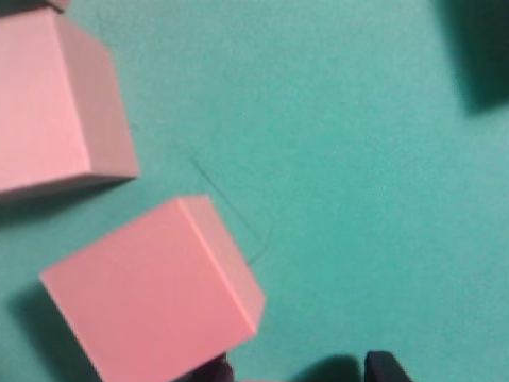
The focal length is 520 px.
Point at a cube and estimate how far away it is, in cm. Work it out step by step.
Pixel: (163, 295)
Opposite edges: (78, 342), (239, 252)
Apparent span = √((239 - 78)² + (342 - 252)²) = 184 px
True span ≈ 3.7 cm
Distance from the camera = focal length · true span / apparent span = 520 · 3.7 / 184 = 10.5 cm
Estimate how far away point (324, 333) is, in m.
0.127
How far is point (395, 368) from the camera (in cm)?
10.5
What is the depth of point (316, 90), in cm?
12.2
